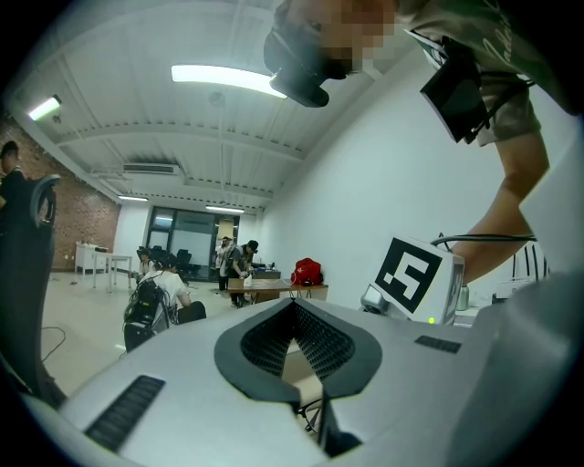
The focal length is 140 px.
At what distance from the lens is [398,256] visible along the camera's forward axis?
0.348 feet

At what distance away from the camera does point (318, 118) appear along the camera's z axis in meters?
1.594

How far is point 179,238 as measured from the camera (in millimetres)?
3602

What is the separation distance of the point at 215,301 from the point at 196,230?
8.115 feet

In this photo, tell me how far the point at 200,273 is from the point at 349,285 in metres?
4.321

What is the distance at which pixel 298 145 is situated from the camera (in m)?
2.140

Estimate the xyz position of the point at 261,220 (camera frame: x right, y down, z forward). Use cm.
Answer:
(-101.0, -42.7, 459.7)

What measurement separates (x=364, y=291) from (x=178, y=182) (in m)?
3.913

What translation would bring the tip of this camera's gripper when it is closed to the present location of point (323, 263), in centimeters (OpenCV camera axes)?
(35.7, 29.1, 141.0)

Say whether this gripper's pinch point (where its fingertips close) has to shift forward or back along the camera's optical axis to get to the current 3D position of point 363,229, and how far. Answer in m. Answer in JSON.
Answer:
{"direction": "forward", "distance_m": 0.971}

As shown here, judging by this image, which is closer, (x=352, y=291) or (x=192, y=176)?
(x=352, y=291)

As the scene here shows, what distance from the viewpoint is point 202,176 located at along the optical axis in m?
2.884

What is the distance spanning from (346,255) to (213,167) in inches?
121.55

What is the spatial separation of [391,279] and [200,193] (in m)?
4.582

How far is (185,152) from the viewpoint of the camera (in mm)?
2054

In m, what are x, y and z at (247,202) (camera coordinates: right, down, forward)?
(-1.396, -0.992, 4.262)

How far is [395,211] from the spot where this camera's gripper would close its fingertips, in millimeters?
1045

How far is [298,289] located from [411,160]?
4.664 feet

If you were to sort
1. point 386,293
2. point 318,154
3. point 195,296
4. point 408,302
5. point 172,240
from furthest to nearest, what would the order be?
point 172,240, point 195,296, point 318,154, point 386,293, point 408,302

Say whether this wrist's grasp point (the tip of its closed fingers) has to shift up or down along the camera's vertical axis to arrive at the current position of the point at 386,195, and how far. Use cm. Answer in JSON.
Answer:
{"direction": "up", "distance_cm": 33.6}

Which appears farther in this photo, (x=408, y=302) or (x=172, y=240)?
(x=172, y=240)

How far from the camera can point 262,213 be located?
15.134 feet

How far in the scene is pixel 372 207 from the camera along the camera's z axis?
101.7cm

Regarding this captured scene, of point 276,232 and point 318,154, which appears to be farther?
point 276,232

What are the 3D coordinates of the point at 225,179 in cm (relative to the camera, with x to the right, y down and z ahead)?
(-162.2, -133.4, 311.5)

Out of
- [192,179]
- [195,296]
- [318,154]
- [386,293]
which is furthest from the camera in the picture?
[192,179]

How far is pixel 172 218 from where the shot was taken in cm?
357.6
